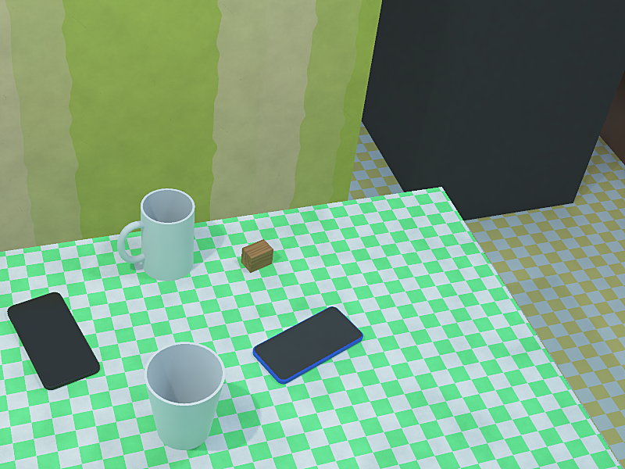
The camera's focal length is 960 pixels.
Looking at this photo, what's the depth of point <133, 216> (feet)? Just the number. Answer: 6.1
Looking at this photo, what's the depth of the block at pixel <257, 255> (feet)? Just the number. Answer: 4.4
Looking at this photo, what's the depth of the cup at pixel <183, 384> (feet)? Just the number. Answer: 3.8
